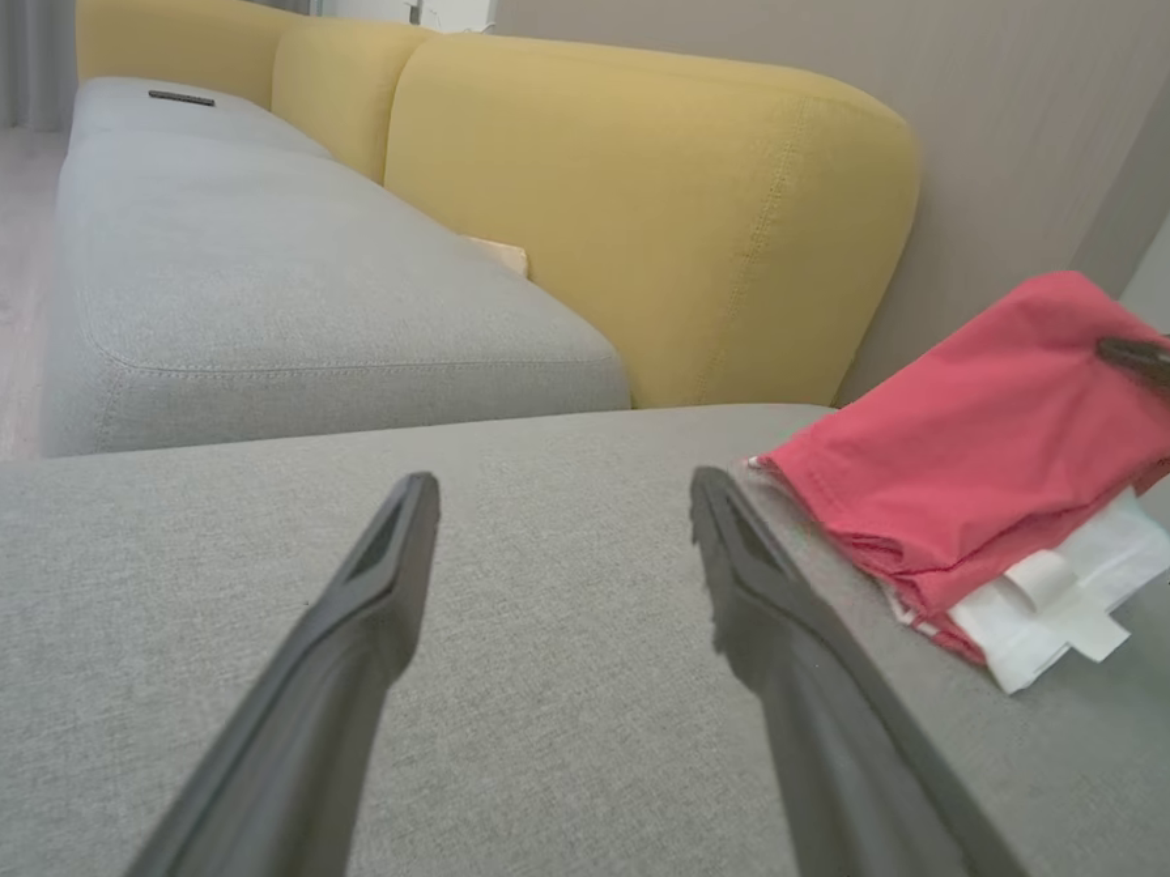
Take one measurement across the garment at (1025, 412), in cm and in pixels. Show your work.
Actual span ≈ 19.4 cm
Endpoints: (862, 568), (1129, 314)
Apparent span = sqrt((1129 - 862)^2 + (568 - 314)^2) = 369 px
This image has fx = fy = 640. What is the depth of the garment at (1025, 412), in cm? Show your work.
Depth = focal length * actual span / apparent span = 640 * 19.4 / 369 = 33.6 cm
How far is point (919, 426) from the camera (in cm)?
36.2
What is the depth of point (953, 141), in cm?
78.6
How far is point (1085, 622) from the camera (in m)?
0.31
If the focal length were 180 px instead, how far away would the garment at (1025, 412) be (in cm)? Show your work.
Depth = focal length * actual span / apparent span = 180 * 19.4 / 369 = 9.5 cm
